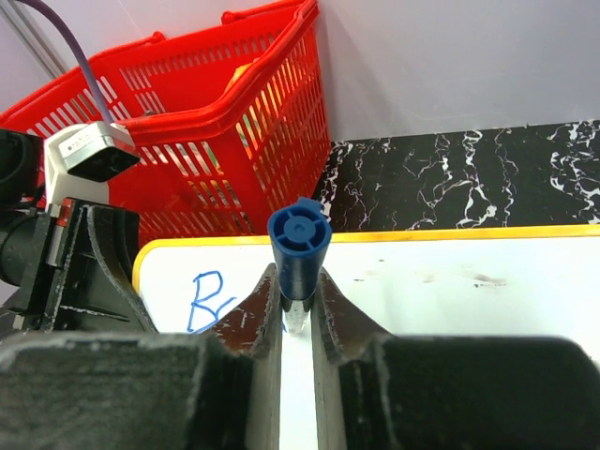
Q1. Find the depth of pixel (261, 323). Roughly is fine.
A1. about 9 cm

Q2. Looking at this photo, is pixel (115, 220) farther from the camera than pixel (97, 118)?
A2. nope

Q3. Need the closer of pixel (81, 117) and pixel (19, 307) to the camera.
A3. pixel (19, 307)

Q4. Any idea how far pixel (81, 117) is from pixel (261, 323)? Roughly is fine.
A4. about 69 cm

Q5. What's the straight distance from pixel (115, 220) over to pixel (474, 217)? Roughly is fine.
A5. about 40 cm

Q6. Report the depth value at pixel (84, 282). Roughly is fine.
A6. about 27 cm

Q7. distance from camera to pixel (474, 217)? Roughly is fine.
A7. about 45 cm

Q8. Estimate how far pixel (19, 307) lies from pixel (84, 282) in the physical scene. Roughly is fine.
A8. about 4 cm

